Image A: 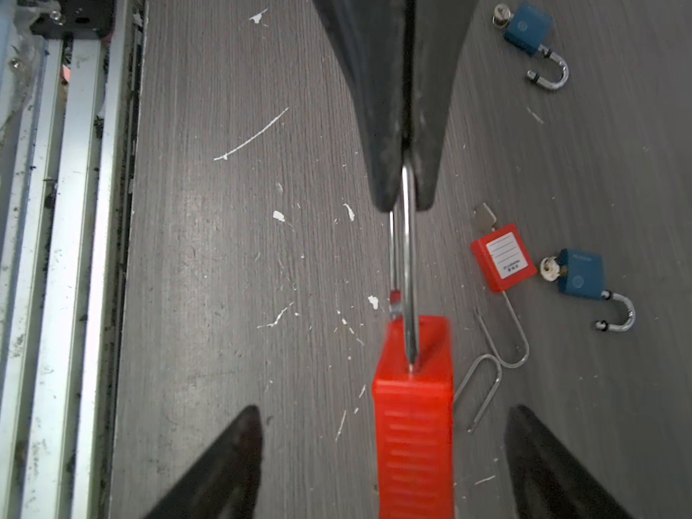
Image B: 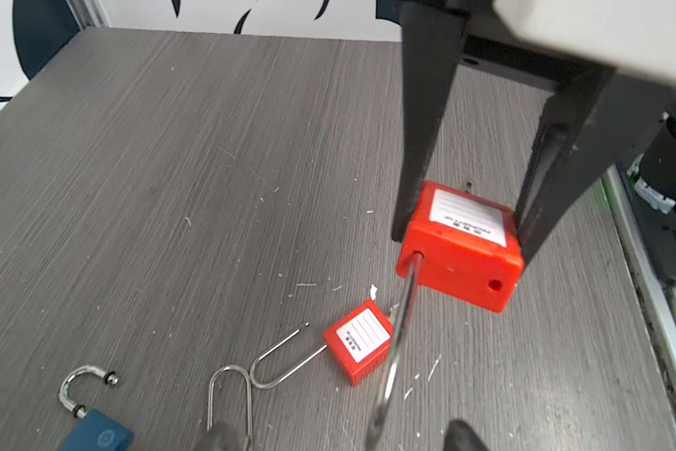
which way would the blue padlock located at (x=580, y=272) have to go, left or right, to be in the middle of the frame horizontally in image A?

left

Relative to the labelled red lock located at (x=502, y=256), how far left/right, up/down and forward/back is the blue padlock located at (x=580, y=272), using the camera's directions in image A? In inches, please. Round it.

right: 3, down: 1, forward: 1

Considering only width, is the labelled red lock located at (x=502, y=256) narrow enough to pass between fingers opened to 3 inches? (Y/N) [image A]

Y

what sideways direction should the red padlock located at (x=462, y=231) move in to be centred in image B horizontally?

left

